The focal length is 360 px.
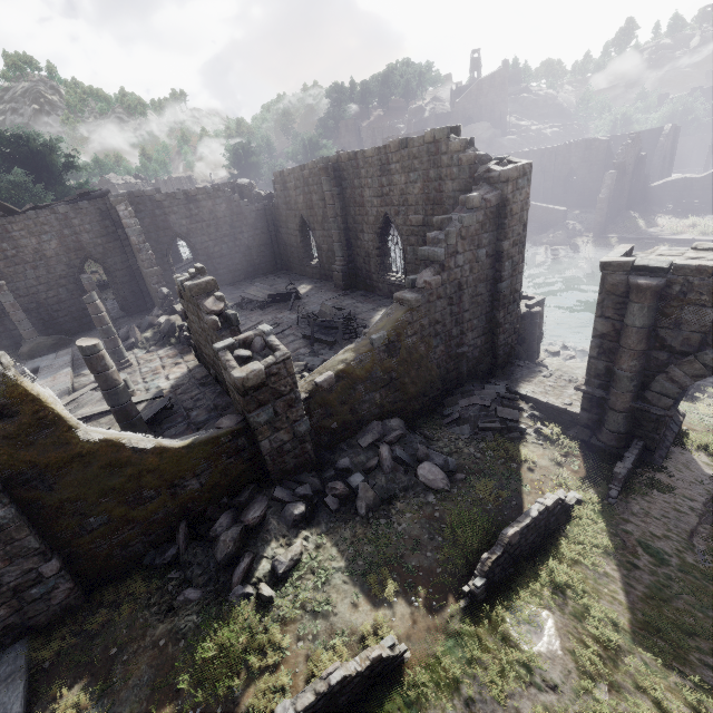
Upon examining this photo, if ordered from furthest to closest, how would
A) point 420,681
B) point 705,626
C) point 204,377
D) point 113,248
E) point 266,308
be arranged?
point 113,248 > point 266,308 > point 204,377 > point 705,626 > point 420,681

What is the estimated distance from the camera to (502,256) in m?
12.3

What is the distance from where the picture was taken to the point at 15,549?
6387 millimetres

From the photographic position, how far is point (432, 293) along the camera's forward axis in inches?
445

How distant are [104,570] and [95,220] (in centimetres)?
2107

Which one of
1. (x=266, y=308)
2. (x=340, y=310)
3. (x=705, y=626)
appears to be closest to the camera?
(x=705, y=626)

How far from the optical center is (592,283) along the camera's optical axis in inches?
1209

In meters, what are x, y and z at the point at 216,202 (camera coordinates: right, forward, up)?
(-9.65, 24.61, 10.65)

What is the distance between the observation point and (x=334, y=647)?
634 cm

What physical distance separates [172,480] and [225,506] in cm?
149

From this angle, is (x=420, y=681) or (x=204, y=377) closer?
(x=420, y=681)

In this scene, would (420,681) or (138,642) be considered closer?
(420,681)

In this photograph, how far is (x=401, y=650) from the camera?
5.95m

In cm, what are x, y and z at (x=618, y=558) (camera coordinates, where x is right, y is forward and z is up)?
(535, 727, -412)

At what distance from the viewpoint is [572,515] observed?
8.34m

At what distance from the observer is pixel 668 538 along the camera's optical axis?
7.68 m

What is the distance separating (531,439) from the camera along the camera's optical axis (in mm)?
11320

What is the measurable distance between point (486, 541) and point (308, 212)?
20.1 metres

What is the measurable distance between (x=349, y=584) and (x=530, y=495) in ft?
17.0

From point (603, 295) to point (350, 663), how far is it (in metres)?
9.83

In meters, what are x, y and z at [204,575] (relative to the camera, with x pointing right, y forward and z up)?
(-3.25, 7.62, -4.68)

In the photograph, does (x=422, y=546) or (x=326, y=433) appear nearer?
(x=422, y=546)

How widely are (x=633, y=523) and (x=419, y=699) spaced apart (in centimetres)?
605
